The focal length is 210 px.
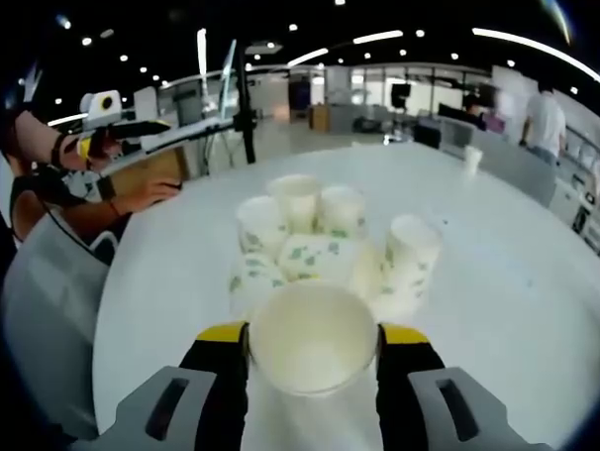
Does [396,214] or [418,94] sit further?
[418,94]

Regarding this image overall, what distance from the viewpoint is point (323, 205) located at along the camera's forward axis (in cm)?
23.2

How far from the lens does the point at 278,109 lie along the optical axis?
5.108 meters

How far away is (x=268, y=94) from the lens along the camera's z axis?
4882 millimetres

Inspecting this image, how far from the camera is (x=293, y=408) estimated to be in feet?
0.394

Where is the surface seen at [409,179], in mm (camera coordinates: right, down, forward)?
(280, -120, 482)

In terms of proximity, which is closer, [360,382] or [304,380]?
[304,380]

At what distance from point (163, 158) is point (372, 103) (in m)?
5.030

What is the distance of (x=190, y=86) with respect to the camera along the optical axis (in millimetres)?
4267

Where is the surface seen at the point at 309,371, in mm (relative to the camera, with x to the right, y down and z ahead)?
(3, 67, 80)

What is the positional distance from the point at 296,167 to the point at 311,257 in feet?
1.405

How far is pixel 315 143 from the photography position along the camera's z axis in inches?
161.65

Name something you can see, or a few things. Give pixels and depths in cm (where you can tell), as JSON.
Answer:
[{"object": "grey chair", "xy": [43, 317]}, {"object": "tripod", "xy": [245, 99], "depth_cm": 62.3}, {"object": "table", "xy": [499, 287]}, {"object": "lone cup", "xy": [469, 157], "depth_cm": 54.3}]

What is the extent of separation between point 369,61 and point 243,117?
571.1cm

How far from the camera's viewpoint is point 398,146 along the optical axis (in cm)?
80.8

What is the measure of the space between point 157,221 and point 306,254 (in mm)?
368

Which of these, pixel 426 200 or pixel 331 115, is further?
pixel 331 115

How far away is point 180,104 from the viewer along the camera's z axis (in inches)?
177.38
